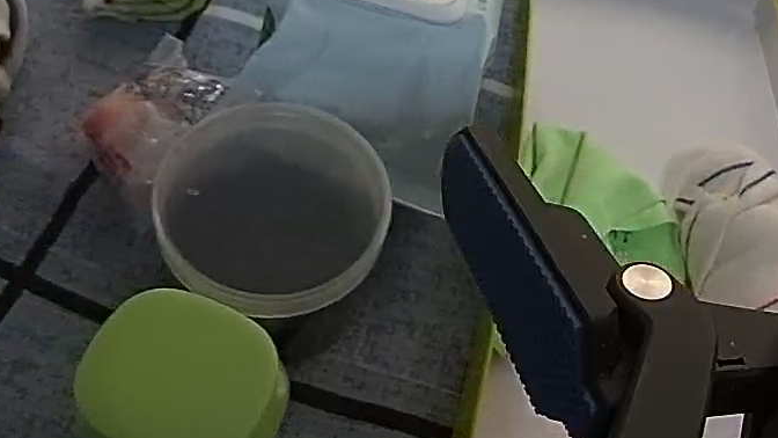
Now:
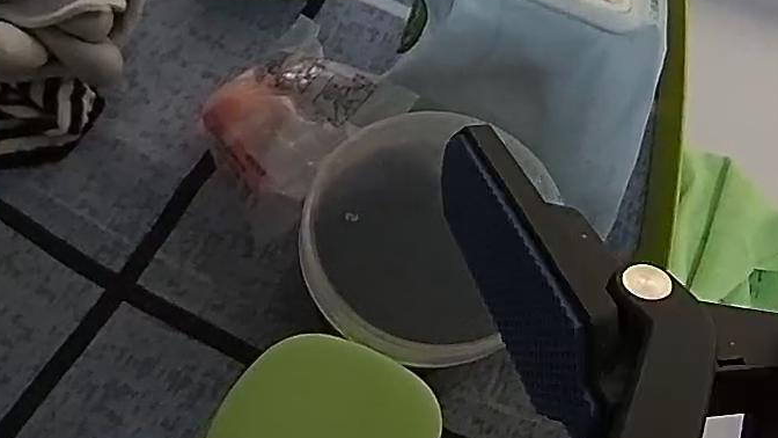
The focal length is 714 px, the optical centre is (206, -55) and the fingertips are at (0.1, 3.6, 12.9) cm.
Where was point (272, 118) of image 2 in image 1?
[137, 120]
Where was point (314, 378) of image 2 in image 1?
[162, 326]
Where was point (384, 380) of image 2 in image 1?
[224, 325]
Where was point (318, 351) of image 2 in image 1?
[164, 303]
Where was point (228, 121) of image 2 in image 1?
[102, 127]
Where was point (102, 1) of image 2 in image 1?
out of view
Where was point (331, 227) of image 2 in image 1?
[177, 202]
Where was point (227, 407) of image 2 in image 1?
[90, 354]
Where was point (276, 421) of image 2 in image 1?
[134, 364]
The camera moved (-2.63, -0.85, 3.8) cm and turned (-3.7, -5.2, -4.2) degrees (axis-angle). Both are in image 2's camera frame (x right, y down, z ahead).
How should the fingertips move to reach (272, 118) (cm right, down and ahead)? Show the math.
Match in image 1: (137, 120)
Lens distortion: small
Without the rotation = (137, 120) rotated by (3.7, 5.2, 4.2) degrees = (192, 68)
Parallax in x = 192 − 272 = -80 px
Pixels from centre = 192 − 206 = -14 px
Depth = (focal length × move right − pixels from centre × move ahead) ÷ parallax = (714 × (-2.63) − (-14) × 3.8) ÷ (-80) = (-1877.82 − (-53.2)) ÷ (-80) = -1824.62 ÷ (-80) = 22.8 cm
Right of the camera ≈ 2.2 cm
Down from the camera ≈ 5.7 cm
Offset = (right, down, depth) − fingertips = (2.2, 5.7, 22.8) − (0.1, 3.6, 12.9) = (2.1, 2.1, 9.9) cm
Is that point where the fingertips would close? no
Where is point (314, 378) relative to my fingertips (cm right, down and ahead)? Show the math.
Match in image 1: (162, 326)
Lens distortion: too large to triangulate
Depth by eye ≈ 13.5 cm
Right of the camera ≈ 2.4 cm
Down from the camera ≈ 9.5 cm
Offset = (right, down, depth) − fingertips = (2.4, 9.5, 13.5) − (0.1, 3.6, 12.9) = (2.3, 5.9, 0.6) cm
Is that point where the fingertips would close? no
